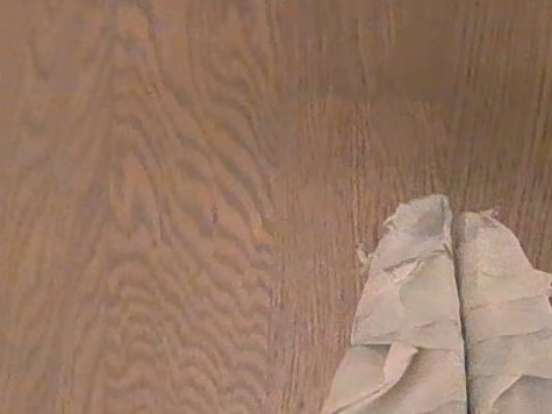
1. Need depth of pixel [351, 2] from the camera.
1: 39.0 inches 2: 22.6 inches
2
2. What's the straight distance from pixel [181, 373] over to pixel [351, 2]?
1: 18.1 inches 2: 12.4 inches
2
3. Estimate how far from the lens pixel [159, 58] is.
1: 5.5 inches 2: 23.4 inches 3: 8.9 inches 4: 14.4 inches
2
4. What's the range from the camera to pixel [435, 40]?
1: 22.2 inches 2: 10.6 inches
1
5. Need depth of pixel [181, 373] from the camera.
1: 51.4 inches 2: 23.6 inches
2
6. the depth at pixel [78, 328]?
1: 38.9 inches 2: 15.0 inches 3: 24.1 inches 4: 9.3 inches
3
